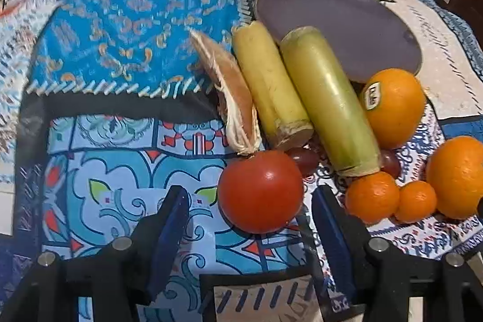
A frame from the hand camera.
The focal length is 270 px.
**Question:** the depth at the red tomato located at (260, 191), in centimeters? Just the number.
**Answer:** 13.6

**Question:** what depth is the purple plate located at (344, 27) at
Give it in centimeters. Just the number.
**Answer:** 28.9

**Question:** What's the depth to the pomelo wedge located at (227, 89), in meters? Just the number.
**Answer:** 0.171

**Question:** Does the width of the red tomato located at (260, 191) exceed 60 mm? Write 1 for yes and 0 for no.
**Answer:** 0

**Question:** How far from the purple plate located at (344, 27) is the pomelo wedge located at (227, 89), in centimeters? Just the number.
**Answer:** 19.2

